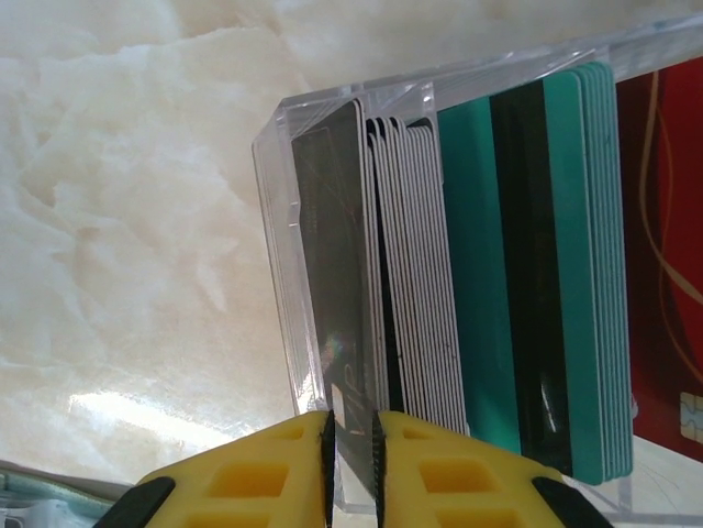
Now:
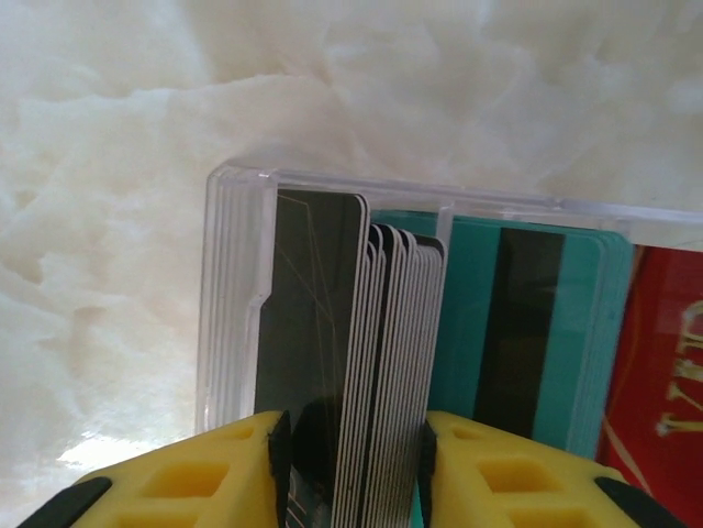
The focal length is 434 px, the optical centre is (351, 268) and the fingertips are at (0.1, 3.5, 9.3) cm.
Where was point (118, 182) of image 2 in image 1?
[109, 124]
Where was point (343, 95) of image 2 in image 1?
[291, 42]
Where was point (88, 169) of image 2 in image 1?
[88, 113]
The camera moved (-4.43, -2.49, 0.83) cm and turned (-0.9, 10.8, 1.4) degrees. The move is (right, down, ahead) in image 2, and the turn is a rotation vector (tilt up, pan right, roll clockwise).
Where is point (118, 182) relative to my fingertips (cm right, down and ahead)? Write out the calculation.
Match in image 1: (109, 124)
Lens distortion: small
With the camera's turn undone = (109, 124) rotated by (0.9, -10.8, -1.4) degrees = (-19, 103)
Parallax in x = -19 - 118 = -137 px
Pixels from centre = -19 - 351 = -370 px
Depth = (focal length × move right - pixels from centre × move ahead) / parallax = (434 × (-4.43) - (-370) × 0.83) / (-137) = (-1922.62 - (-307.1)) / (-137) = -1615.52 / (-137) = 11.8 cm
Right of the camera = (x - centre x) × depth / focal length = (118 - 351) × 11.8 / 434 = -6.3 cm
Down from the camera = (y - centre y) × depth / focal length = (182 - 268) × 11.8 / 434 = -2.3 cm
From the fingertips = (right, down, depth) - fingertips = (-6.3, -2.3, 11.8) - (0.1, 3.5, 9.3) = (-6.4, -5.8, 2.5) cm
If I closed now, would that point be between the fingertips? no
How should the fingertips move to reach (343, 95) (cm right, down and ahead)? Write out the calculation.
Match in image 1: (291, 42)
Lens distortion: small
With the camera's turn undone = (291, 42) rotated by (0.9, -10.8, -1.4) degrees = (197, 25)
Parallax in x = 197 - 343 = -146 px
Pixels from centre = 197 - 351 = -154 px
Depth = (focal length × move right - pixels from centre × move ahead) / parallax = (434 × (-4.43) - (-154) × 0.83) / (-146) = (-1922.62 - (-127.82)) / (-146) = -1794.8 / (-146) = 12.3 cm
Right of the camera = (x - centre x) × depth / focal length = (343 - 351) × 12.3 / 434 = -0.2 cm
Down from the camera = (y - centre y) × depth / focal length = (95 - 268) × 12.3 / 434 = -4.9 cm
From the fingertips = (right, down, depth) - fingertips = (-0.2, -4.9, 12.3) - (0.1, 3.5, 9.3) = (-0.3, -8.4, 3.0) cm
If I closed now, would that point be between the fingertips? no
